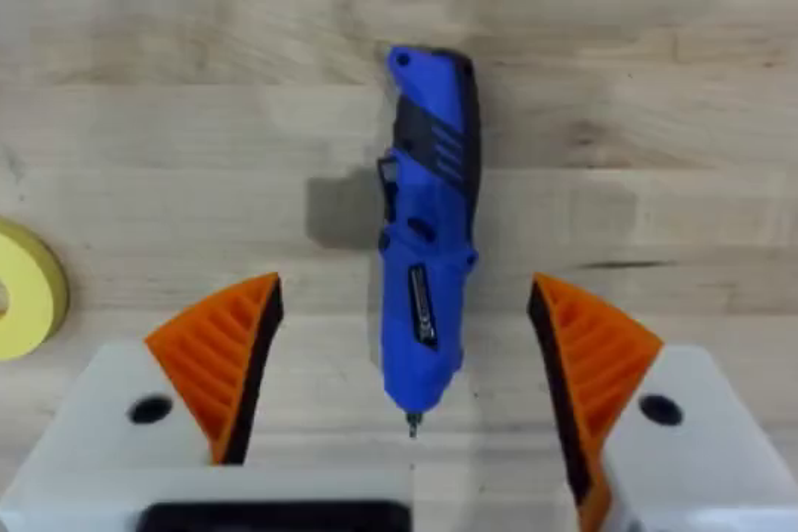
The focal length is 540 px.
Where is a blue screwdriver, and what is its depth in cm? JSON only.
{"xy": [429, 164], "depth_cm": 27.9}
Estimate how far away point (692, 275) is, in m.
0.339
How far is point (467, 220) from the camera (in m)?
0.293
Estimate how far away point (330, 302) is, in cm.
34.5
